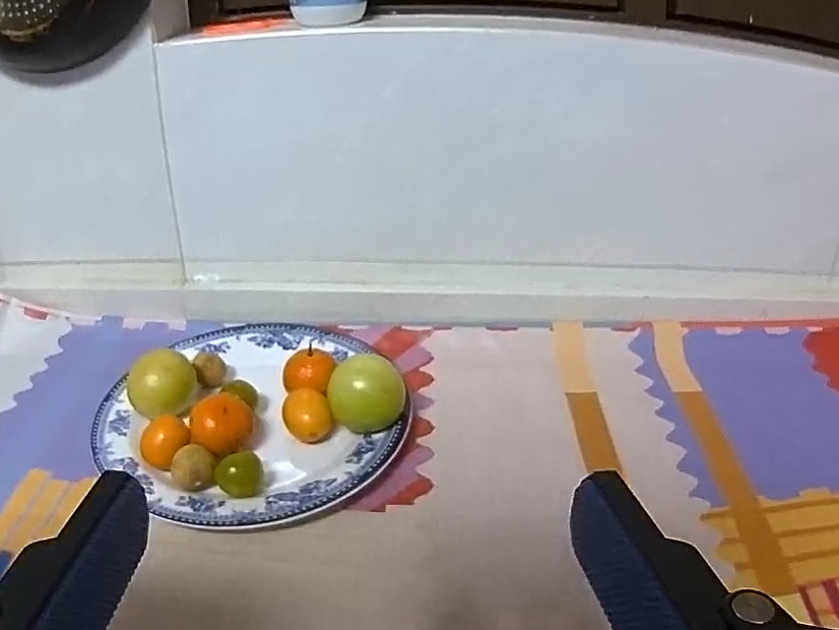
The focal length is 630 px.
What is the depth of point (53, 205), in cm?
51.1
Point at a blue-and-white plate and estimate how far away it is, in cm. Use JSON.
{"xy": [308, 480], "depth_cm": 36.1}
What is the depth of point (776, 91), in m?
0.39
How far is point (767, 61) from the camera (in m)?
0.38
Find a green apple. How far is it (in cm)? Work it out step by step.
Position in the image: (364, 388)
Edge pixels: (354, 356), (379, 431)
Span in the image = sqrt((379 - 354)**2 + (431 - 356)**2) = 79 px
Real span ~ 4.9 cm
Distance = focal length * real span / span in the image = 630 * 4.9 / 79 = 39.1 cm
